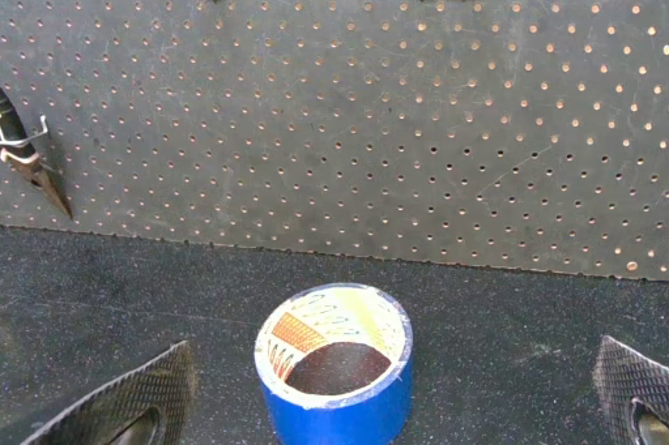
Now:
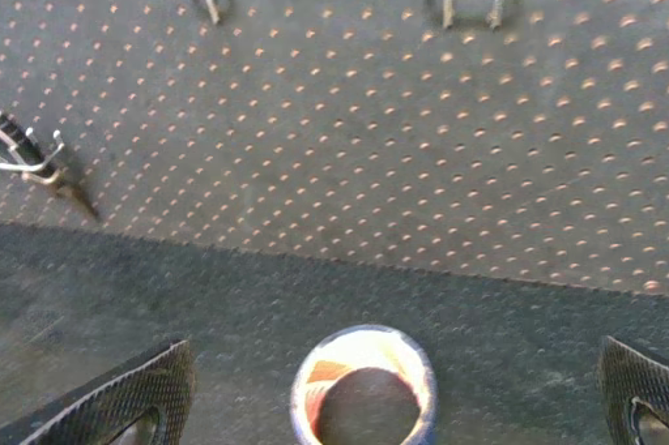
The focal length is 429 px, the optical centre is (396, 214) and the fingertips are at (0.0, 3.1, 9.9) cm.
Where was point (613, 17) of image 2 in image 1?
out of view
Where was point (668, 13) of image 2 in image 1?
out of view
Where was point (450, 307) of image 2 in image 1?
[430, 290]
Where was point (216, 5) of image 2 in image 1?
out of view
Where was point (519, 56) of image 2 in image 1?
[486, 24]
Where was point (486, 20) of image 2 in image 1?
out of view
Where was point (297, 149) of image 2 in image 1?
[279, 126]
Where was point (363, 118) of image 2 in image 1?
[344, 90]
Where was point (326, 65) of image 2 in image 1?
[311, 38]
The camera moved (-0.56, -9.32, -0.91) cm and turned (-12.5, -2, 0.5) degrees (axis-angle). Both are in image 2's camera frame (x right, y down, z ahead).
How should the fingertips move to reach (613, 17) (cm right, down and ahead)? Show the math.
Match in image 1: out of view, so can't triangulate
Estimated depth ≈ 23.9 cm
Right of the camera ≈ 12.2 cm
Down from the camera ≈ -11.1 cm
From the fingertips = (right, down, depth) − fingertips = (12.2, -11.1, 23.9) − (0.0, 3.1, 9.9) = (12.2, -14.2, 14.0) cm
Between the fingers? no
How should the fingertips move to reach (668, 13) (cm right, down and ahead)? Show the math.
Match in image 1: out of view, so can't triangulate
Estimated depth ≈ 23.3 cm
Right of the camera ≈ 14.9 cm
Down from the camera ≈ -11.0 cm
From the fingertips = (right, down, depth) − fingertips = (14.9, -11.0, 23.3) − (0.0, 3.1, 9.9) = (14.9, -14.1, 13.4) cm
Between the fingers? no
